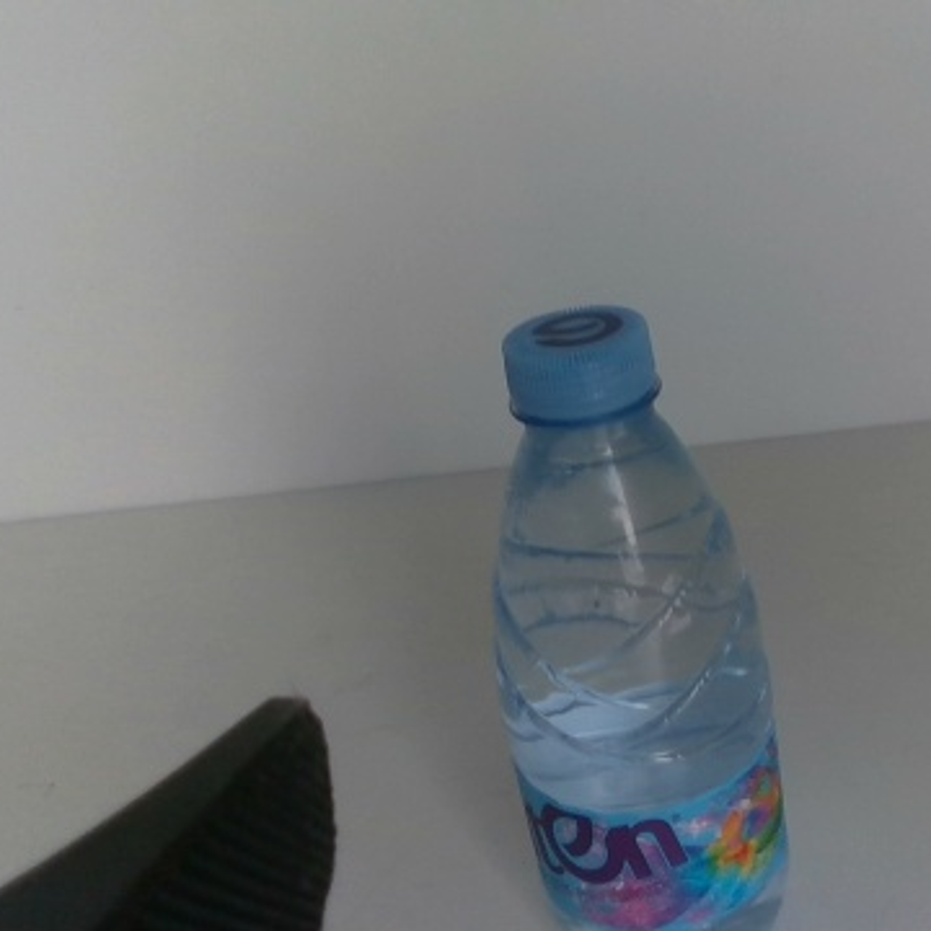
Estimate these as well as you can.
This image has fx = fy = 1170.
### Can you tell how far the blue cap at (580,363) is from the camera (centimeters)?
about 23.8 centimeters

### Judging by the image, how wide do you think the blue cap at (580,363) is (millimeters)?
about 30 millimeters

